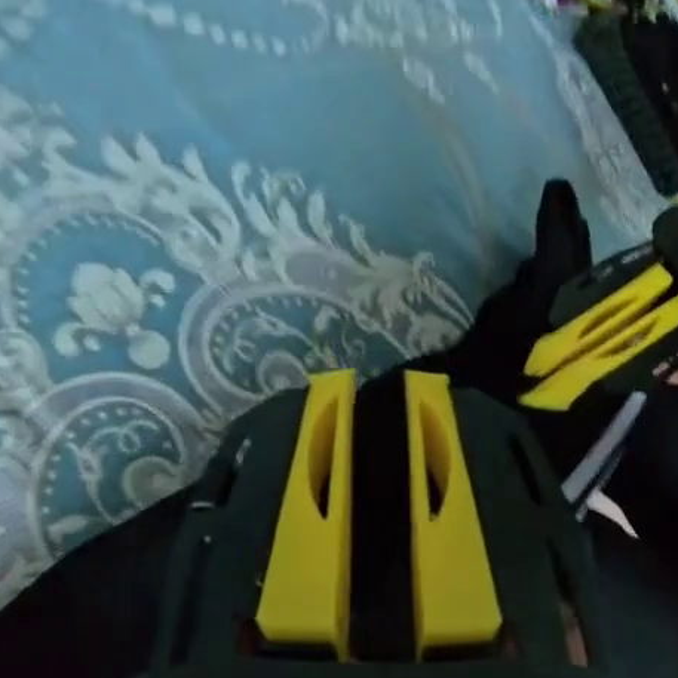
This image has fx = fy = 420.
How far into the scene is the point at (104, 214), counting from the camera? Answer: 196 millimeters
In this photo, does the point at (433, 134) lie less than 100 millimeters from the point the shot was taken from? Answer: no
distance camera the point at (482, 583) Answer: 61 millimeters
